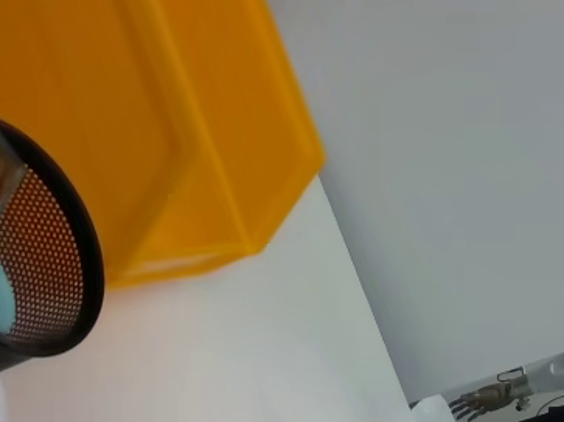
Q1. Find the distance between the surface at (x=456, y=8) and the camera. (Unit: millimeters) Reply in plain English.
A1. It's 826 mm away.

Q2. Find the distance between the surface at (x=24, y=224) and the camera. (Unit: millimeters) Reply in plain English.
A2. It's 353 mm away.

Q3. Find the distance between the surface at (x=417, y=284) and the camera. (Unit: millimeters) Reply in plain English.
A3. It's 866 mm away.

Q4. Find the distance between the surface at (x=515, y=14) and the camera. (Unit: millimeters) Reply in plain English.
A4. It's 807 mm away.

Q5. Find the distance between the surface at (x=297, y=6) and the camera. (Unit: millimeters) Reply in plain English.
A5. It's 881 mm away.

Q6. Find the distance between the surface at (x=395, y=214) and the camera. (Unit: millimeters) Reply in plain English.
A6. It's 867 mm away.

